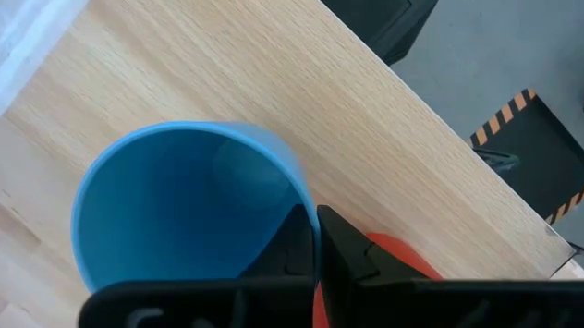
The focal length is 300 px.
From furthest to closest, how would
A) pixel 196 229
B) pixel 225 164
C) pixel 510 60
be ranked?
pixel 510 60
pixel 225 164
pixel 196 229

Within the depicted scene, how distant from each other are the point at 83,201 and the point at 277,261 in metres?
0.066

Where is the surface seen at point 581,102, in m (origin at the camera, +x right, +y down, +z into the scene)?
(1.097, -0.234, 1.134)

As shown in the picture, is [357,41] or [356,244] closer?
[356,244]

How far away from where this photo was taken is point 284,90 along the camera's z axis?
196 mm

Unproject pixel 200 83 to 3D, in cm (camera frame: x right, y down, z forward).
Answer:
(-6.0, -5.3, 19.6)

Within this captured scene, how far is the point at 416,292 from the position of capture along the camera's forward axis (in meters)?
0.036

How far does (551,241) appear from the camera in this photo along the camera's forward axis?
0.685 feet

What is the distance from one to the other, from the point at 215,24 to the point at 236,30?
0.045ft

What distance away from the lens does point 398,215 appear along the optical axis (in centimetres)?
20.7

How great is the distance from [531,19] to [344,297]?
1467mm

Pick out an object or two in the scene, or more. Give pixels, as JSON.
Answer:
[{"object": "red mug", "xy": [403, 251]}]

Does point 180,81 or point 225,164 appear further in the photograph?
point 180,81

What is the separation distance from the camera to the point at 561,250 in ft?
0.687

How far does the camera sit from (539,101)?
3.681 feet

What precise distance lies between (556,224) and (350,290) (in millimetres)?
1549

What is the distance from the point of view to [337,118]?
198mm

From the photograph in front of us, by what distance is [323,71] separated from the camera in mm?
194
